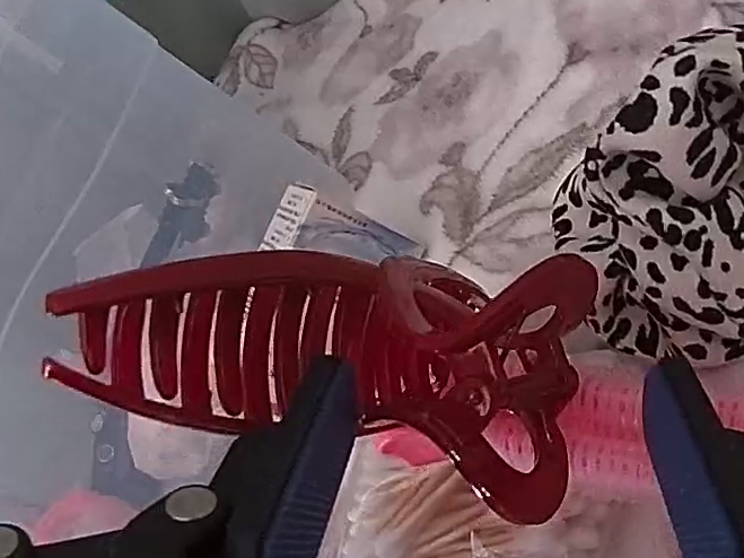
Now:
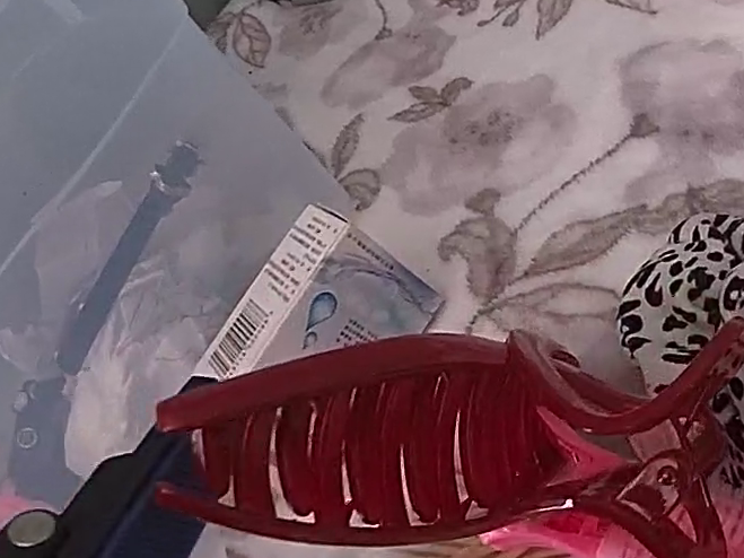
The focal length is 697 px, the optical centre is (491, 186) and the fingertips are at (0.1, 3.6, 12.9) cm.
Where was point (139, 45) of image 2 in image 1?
[122, 81]
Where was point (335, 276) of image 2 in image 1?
[313, 238]
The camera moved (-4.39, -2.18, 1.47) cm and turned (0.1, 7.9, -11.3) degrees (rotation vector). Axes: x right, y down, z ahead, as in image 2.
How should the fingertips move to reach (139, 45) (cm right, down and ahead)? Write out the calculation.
In image 1: (122, 81)
Lens distortion: too large to triangulate
Estimated depth ≈ 17.2 cm
Right of the camera ≈ -9.7 cm
Down from the camera ≈ -3.9 cm
From the fingertips = (right, down, depth) − fingertips = (-9.7, -3.9, 17.2) − (0.1, 3.6, 12.9) = (-9.8, -7.5, 4.3) cm
Between the fingers? no
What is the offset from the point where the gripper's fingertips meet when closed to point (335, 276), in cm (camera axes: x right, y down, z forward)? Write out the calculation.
In image 1: (313, 238)
Lens distortion: small
Without the rotation = (313, 238) rotated by (-0.1, -7.9, 11.3) degrees = (199, 194)
Parallax in x = 199 − 335 = -136 px
Pixels from centre = 199 − 491 = -292 px
Depth = (focal length × move right − pixels from centre × move ahead) ÷ parallax = (697 × (-4.39) − (-292) × 1.47) ÷ (-136) = (-3059.83 − (-429.24)) ÷ (-136) = -2630.59 ÷ (-136) = 19.3 cm
Right of the camera = (x − centre x) × depth ÷ focal length = (335 − 491) × 19.3 ÷ 697 = -4.3 cm
Down from the camera = (y − centre y) × depth ÷ focal length = (276 − 186) × 19.3 ÷ 697 = 2.5 cm
From the fingertips = (right, down, depth) − fingertips = (-4.3, 2.5, 19.3) − (0.1, 3.6, 12.9) = (-4.4, -1.1, 6.4) cm
Between the fingers? no
